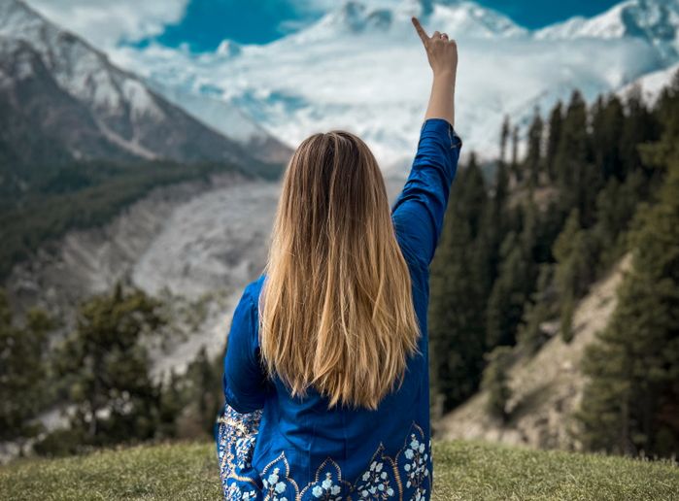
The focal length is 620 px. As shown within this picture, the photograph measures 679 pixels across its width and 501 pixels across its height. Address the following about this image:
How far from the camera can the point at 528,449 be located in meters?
10.1

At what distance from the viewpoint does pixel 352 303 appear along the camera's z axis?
3.13 meters

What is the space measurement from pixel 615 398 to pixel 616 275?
23.0 m

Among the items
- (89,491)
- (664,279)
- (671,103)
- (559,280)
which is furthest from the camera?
(671,103)

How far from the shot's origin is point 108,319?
2739cm

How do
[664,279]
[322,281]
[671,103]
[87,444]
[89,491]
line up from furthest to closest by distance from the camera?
[671,103] > [664,279] > [87,444] > [89,491] > [322,281]

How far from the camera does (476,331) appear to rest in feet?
199

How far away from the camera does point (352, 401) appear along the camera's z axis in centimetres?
327

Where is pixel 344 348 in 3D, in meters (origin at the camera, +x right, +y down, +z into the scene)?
(0.02, 0.50, 3.19)

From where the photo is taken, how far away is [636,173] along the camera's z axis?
66.6 meters

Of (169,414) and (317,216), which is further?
(169,414)

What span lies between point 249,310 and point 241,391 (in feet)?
1.62

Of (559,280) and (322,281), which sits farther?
(559,280)

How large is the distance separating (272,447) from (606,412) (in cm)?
3024

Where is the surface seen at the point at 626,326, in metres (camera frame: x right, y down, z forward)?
(13.76, 3.66, 29.97)

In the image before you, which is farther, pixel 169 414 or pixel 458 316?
pixel 458 316

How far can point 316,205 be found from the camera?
321cm

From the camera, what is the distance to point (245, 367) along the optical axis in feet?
11.0

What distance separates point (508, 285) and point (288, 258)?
61.6 meters

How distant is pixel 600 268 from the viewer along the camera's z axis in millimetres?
53469

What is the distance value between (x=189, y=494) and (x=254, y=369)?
441cm

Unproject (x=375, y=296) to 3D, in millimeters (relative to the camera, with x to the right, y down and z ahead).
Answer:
(184, 236, 3191)

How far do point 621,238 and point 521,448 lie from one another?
152 feet
